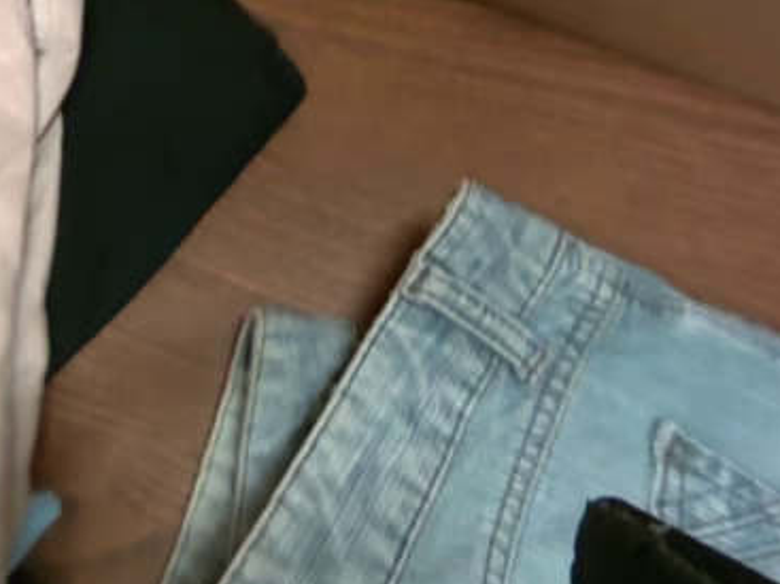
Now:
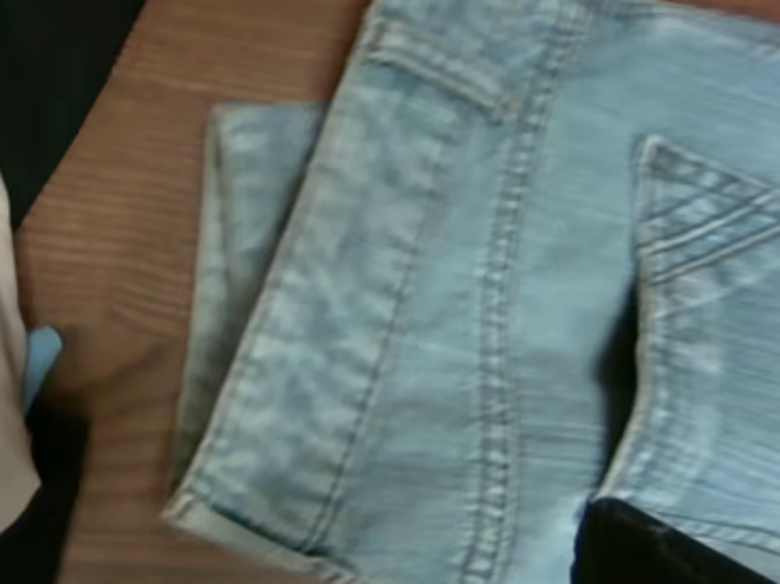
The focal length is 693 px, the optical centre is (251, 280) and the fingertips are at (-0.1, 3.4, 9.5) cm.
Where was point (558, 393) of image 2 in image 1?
out of view
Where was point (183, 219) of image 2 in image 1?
[207, 410]
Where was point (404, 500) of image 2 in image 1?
out of view
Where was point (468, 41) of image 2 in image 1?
[504, 300]
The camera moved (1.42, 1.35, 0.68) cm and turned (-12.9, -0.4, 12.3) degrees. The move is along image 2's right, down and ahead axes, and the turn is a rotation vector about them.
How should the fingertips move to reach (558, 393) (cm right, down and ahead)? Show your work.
Same point in image 1: out of view, so can't triangulate
Estimated depth ≈ 23.2 cm
Right of the camera = (x - centre x) × depth / focal length = (558 - 251) × 23.2 / 693 = 10.3 cm
Down from the camera = (y - centre y) × depth / focal length = (393 - 280) × 23.2 / 693 = 3.8 cm
Offset = (right, down, depth) - fingertips = (10.3, 3.8, 23.2) - (-0.1, 3.4, 9.5) = (10.4, 0.4, 13.7) cm
If I closed now, would that point be between the fingertips? no
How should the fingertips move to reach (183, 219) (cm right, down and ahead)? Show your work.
Same point in image 1: (207, 410)
Lens distortion: small
Without the rotation = (207, 410) rotated by (12.9, 0.4, -12.3) degrees = (224, 259)
Parallax in x = 224 - 183 = 41 px
Pixels from centre = 224 - 251 = -27 px
Depth = (focal length × move right - pixels from centre × move ahead) / parallax = (693 × 1.42 - (-27) × 0.68) / 41 = (984.06 - (-18.36)) / 41 = 1002.42 / 41 = 24.4 cm
Right of the camera = (x - centre x) × depth / focal length = (183 - 251) × 24.4 / 693 = -2.4 cm
Down from the camera = (y - centre y) × depth / focal length = (219 - 280) × 24.4 / 693 = -2.1 cm
Offset = (right, down, depth) - fingertips = (-2.4, -2.1, 24.4) - (-0.1, 3.4, 9.5) = (-2.3, -5.5, 14.9) cm
If I closed now, would that point be between the fingertips? no
